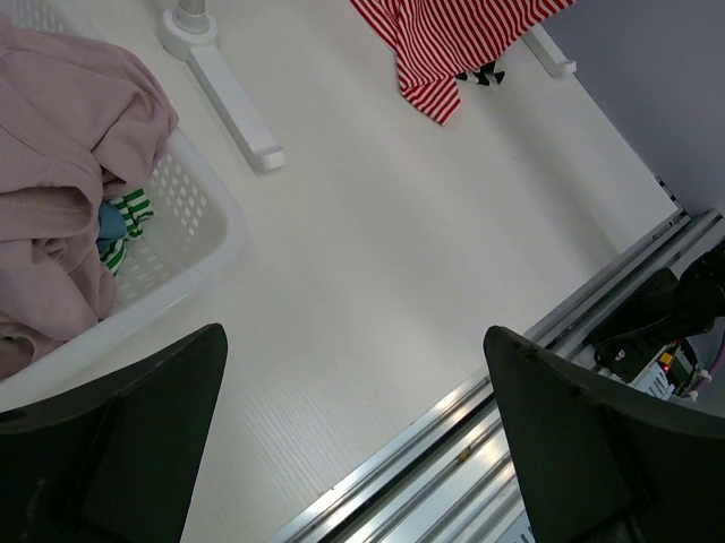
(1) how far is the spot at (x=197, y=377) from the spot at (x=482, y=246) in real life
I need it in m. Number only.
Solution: 0.444
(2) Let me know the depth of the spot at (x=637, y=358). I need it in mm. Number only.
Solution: 524
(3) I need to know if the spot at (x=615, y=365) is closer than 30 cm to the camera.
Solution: Nope.
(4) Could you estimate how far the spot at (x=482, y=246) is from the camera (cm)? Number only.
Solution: 51.9
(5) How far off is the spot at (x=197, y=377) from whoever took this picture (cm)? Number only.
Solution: 11.9
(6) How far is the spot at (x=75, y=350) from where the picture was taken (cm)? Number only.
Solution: 24.9
